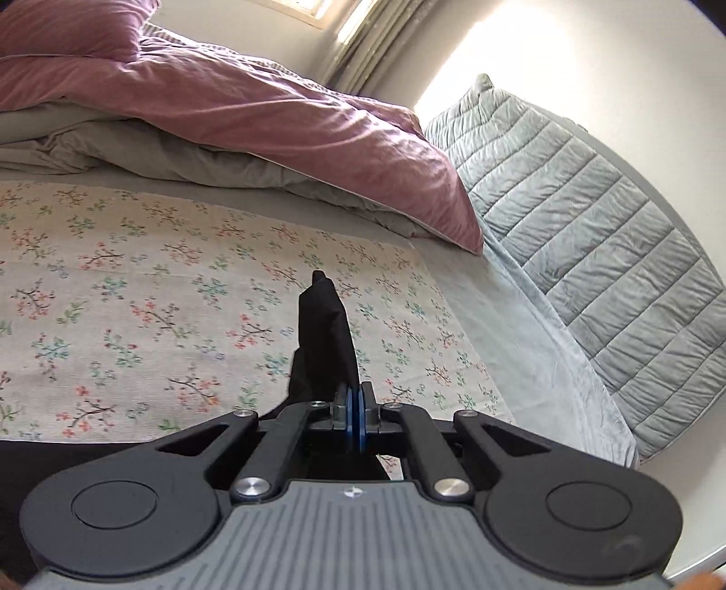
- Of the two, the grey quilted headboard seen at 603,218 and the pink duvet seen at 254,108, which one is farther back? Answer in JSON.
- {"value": "grey quilted headboard"}
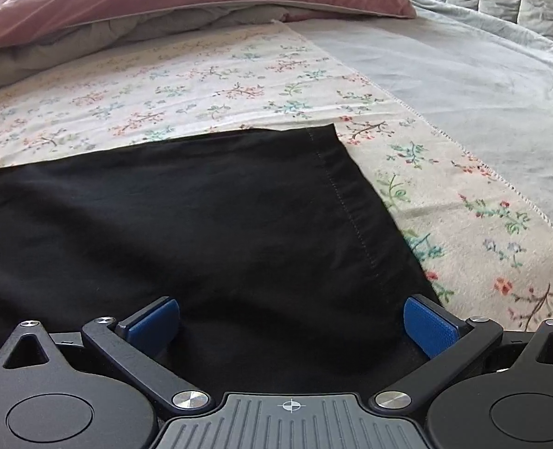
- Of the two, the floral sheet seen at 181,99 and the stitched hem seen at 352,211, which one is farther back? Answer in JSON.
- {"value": "floral sheet"}
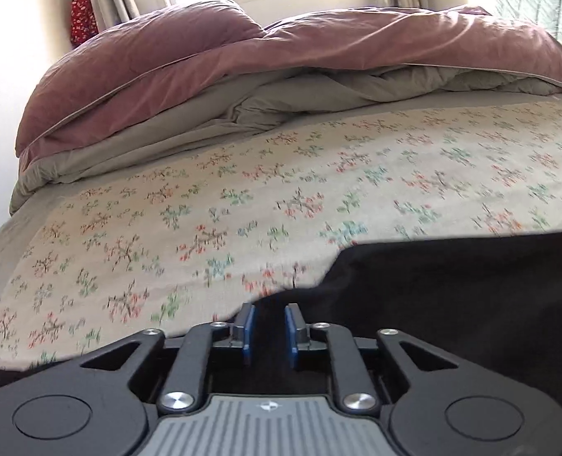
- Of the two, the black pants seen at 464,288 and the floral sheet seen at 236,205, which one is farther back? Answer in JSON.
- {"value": "floral sheet"}
